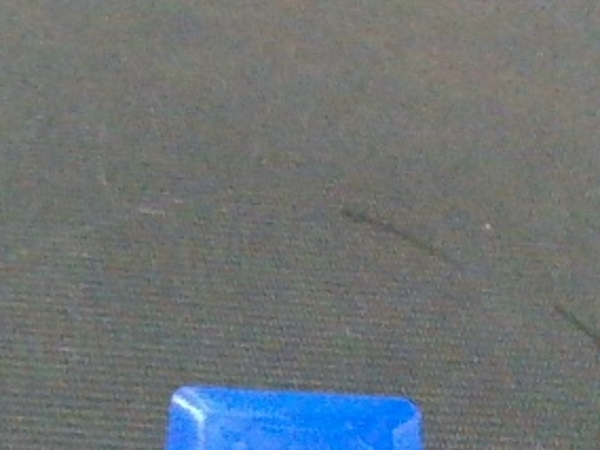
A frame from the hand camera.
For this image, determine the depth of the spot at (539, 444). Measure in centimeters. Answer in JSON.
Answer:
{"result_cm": 23.1}
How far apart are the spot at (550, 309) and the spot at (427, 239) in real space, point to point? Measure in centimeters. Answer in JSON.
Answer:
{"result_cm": 4.1}
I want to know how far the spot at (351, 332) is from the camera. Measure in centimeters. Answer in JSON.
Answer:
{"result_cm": 24.6}
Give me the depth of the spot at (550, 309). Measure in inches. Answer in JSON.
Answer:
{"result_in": 10.1}
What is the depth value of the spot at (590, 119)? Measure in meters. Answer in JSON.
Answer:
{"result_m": 0.307}
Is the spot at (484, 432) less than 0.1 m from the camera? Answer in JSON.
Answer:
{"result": false}
